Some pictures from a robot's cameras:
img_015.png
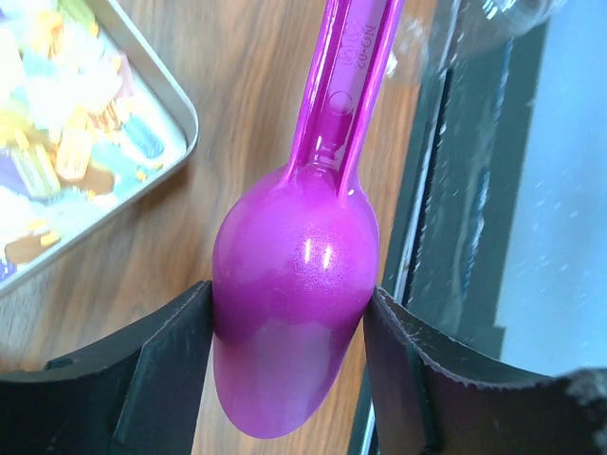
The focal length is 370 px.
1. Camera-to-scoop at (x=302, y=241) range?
107 mm
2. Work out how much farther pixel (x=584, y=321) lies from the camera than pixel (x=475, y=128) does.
82 mm
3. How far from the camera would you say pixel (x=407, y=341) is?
88 mm
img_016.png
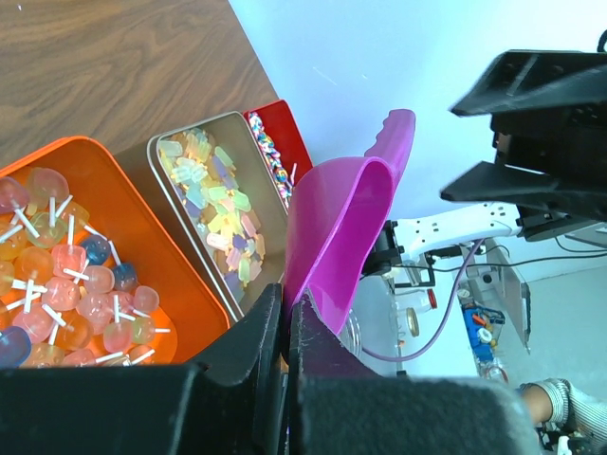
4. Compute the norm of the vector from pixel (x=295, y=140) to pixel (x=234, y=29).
224 mm
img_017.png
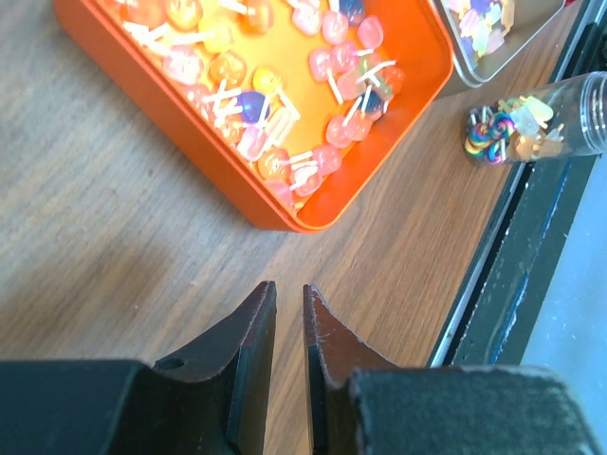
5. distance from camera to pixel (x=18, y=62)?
179 mm
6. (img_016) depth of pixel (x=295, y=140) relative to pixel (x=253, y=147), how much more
176 mm
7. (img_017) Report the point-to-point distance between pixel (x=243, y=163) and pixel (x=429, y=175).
213 mm
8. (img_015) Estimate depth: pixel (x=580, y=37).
423 mm
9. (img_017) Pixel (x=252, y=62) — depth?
242 mm
